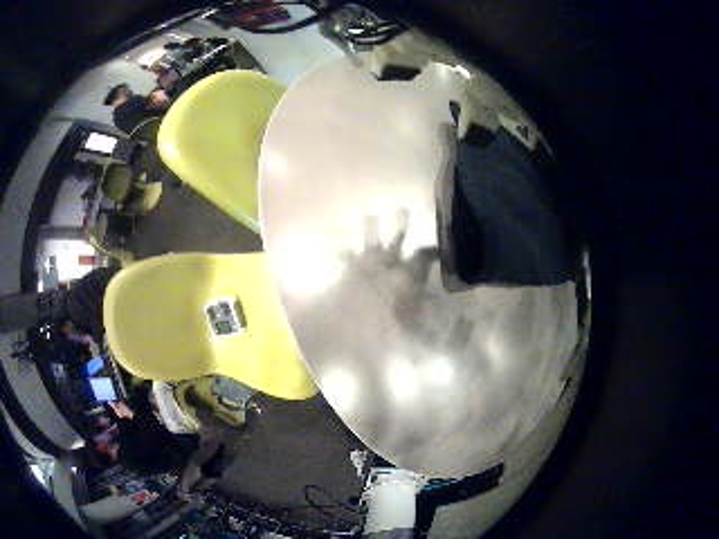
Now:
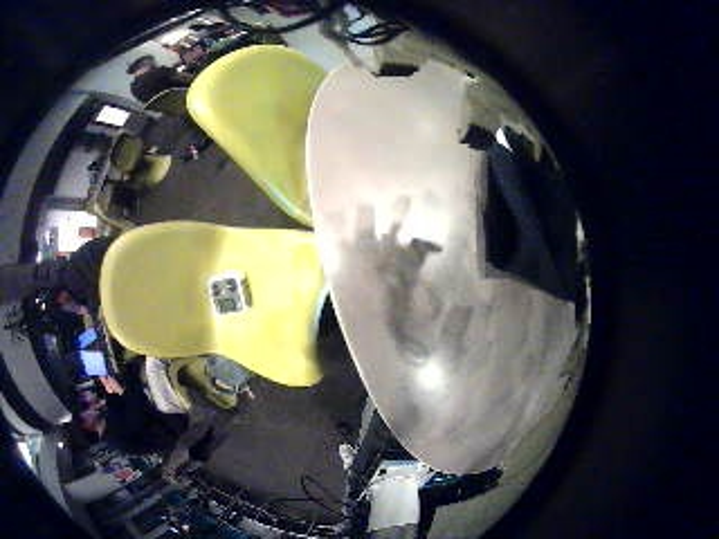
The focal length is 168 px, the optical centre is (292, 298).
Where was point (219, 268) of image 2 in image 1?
[213, 293]
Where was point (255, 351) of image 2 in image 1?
[253, 369]
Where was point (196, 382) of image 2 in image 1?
[204, 402]
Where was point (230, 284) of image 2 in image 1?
[224, 307]
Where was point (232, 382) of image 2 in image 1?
[238, 400]
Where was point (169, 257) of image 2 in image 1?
[166, 287]
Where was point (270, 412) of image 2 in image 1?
[279, 426]
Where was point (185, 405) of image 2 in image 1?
[194, 424]
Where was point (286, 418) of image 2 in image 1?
[295, 431]
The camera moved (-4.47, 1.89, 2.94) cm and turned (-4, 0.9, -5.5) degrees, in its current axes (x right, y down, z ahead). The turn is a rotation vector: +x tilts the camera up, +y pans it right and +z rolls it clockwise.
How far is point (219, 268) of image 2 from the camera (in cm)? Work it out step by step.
In image 1: (213, 293)
Lens distortion: small
With the camera's turn undone = (213, 293) rotated by (4, -0.9, 5.5) degrees = (211, 273)
Disparity in x = 211 - 219 = -8 px, too small to triangulate
Depth by eye ≈ 60.0 cm
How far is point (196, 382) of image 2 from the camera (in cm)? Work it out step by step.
In image 1: (204, 402)
Lens distortion: too large to triangulate
Depth by eye ≈ 116.6 cm
